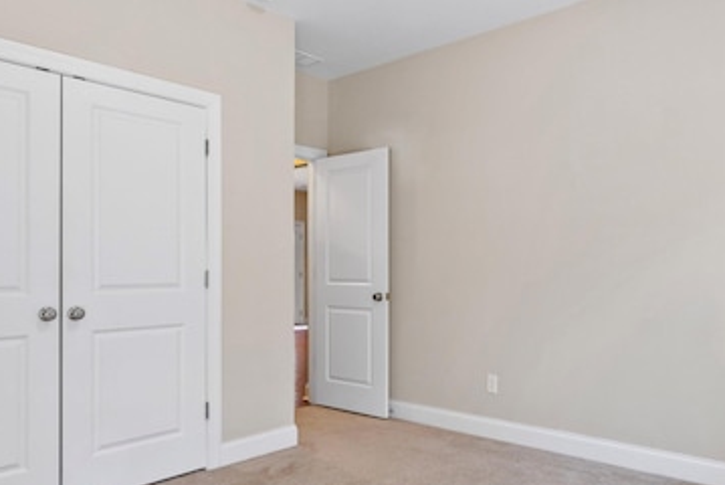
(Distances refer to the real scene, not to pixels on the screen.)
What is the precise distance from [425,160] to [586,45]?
4.48 ft

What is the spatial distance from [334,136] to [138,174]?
7.28ft

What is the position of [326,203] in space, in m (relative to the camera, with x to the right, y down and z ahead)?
(-0.29, -0.32, 5.10)

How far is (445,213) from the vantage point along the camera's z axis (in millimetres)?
4402

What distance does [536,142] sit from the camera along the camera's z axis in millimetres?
3892

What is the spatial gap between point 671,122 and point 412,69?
1.98 m

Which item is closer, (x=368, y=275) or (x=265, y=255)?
(x=265, y=255)

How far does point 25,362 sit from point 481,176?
2877 mm

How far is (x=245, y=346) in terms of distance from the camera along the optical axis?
3689 millimetres

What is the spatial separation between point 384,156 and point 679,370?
253cm

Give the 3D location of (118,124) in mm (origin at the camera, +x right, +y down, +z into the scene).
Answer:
(-1225, -590, 3188)

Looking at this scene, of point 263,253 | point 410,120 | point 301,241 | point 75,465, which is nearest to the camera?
point 75,465

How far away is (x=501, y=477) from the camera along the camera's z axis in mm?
3224

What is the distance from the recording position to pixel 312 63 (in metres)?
4.87

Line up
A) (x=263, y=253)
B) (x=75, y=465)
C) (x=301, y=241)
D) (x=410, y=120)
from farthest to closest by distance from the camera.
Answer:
(x=301, y=241), (x=410, y=120), (x=263, y=253), (x=75, y=465)

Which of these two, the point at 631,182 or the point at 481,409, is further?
the point at 481,409

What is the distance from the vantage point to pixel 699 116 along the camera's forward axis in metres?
3.19

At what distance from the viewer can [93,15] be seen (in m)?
3.15

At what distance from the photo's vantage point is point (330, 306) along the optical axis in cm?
503

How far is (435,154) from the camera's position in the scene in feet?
14.7

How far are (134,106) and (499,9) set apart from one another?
224 cm

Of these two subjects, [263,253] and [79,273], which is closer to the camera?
[79,273]

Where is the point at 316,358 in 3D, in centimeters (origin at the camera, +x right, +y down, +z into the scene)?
(-38, 98, 513)
